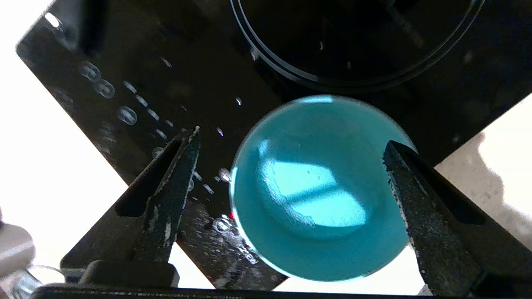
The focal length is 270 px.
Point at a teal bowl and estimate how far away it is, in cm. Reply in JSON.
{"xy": [320, 187], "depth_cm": 20.8}
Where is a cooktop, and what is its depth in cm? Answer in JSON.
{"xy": [166, 50], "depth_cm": 21.9}
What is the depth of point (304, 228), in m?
0.213
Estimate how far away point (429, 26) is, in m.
0.192
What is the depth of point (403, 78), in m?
0.199
